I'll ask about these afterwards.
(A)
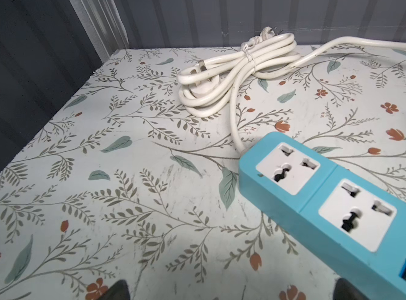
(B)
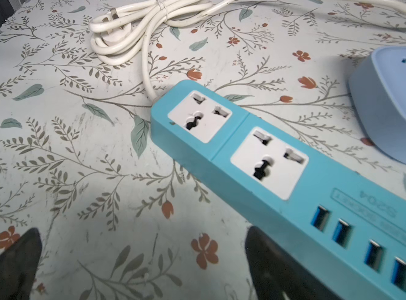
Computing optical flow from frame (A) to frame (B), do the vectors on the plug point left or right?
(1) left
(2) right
(1)

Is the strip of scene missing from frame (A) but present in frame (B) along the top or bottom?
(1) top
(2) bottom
(2)

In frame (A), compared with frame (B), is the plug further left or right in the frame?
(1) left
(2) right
(2)

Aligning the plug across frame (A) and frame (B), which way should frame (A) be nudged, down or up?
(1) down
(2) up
(2)

